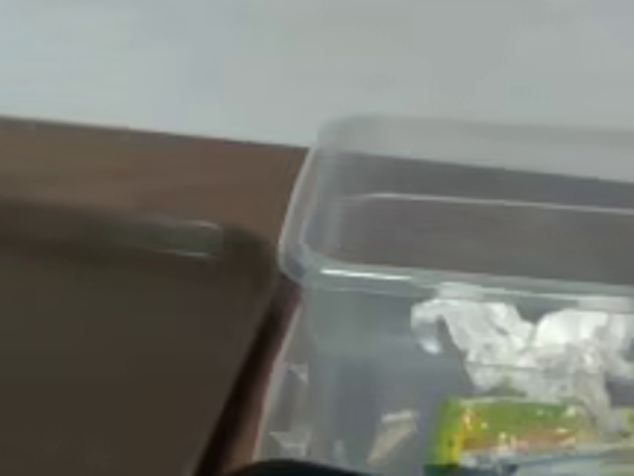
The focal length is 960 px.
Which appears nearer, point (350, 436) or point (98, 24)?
point (350, 436)

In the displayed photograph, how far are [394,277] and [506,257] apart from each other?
0.066 m

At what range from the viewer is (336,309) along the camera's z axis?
1.172 feet

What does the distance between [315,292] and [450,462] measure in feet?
0.255

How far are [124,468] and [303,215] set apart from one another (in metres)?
0.117

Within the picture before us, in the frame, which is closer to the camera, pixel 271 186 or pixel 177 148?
pixel 271 186

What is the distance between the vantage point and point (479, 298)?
375mm

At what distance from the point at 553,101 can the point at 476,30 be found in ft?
0.204

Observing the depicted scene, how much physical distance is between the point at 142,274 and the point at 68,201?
0.327 ft

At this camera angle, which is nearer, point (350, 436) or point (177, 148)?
point (350, 436)

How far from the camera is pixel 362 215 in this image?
1.235 ft

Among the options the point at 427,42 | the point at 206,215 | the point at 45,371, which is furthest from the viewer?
the point at 427,42

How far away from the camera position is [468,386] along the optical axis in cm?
37.1

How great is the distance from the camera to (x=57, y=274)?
0.474 metres

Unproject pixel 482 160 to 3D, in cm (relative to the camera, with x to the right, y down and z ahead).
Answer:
(10.3, -4.8, 59.9)

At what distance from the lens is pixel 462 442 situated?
34.1cm

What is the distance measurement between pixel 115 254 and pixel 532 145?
0.861 ft

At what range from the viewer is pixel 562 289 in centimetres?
38.0

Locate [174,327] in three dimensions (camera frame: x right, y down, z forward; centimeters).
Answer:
(-6.5, 4.1, 43.3)

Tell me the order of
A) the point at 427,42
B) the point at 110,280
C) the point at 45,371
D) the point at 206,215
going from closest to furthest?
1. the point at 45,371
2. the point at 110,280
3. the point at 206,215
4. the point at 427,42

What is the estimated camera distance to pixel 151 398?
38.5 cm

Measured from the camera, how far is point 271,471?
301mm

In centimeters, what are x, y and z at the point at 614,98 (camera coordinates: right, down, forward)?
(17.4, -8.1, 56.5)
